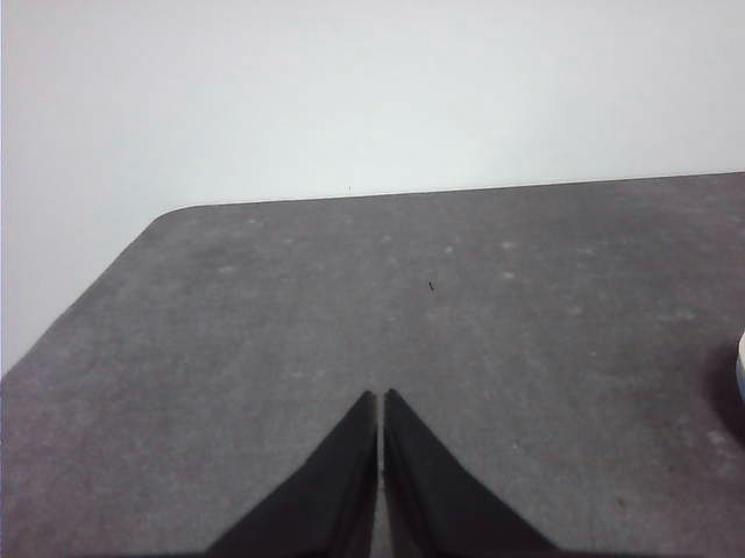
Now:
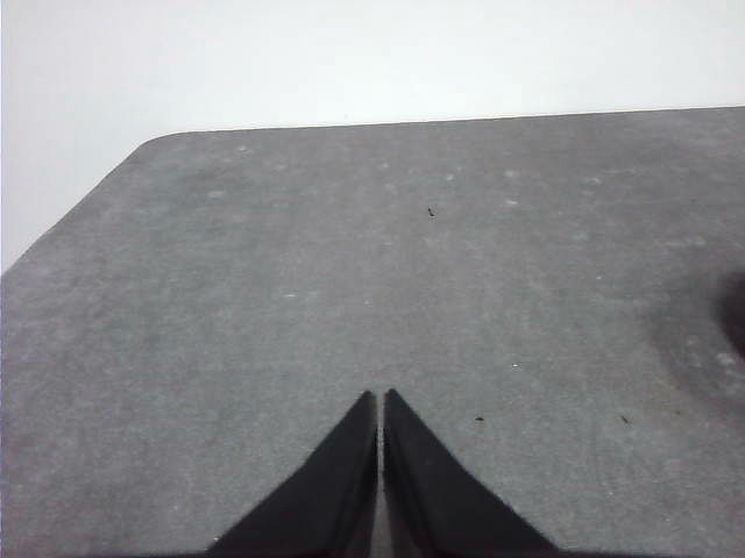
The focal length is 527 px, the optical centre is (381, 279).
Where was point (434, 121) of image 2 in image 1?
[433, 192]
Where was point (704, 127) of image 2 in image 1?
[692, 195]
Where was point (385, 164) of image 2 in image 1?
[388, 236]
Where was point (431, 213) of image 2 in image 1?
[431, 287]
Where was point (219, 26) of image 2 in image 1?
[231, 110]
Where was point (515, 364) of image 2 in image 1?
[514, 445]
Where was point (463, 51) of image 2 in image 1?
[459, 129]
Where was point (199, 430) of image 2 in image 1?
[212, 518]
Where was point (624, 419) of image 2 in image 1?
[620, 502]
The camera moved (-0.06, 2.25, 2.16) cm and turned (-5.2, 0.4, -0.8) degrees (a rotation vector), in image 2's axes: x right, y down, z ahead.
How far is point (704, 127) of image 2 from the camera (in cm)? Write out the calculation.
Match in image 1: (692, 195)
Lens distortion: small
With the camera's turn undone = (692, 195) rotated by (5.2, -0.4, 0.8) degrees = (694, 150)
Parallax in y = 150 - 127 = 23 px
Pixels from centre = 150 - 279 = -129 px
Depth = (focal length · move down - pixels from centre · move ahead) / parallax = (527 · 2.25 - (-129) · 2.16) / 23 = (1185.75 - (-278.64)) / 23 = 1464.39 / 23 = 63.7 cm
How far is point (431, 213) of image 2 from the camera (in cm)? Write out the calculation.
Match in image 1: (431, 287)
Lens distortion: small
With the camera's turn undone = (431, 287) rotated by (5.2, -0.4, 0.8) degrees = (428, 240)
Parallax in y = 240 - 213 = 27 px
Pixels from centre = 240 - 279 = -39 px
Depth = (focal length · move down - pixels from centre · move ahead) / parallax = (527 · 2.25 - (-39) · 2.16) / 27 = (1185.75 - (-84.24)) / 27 = 1269.99 / 27 = 47.0 cm
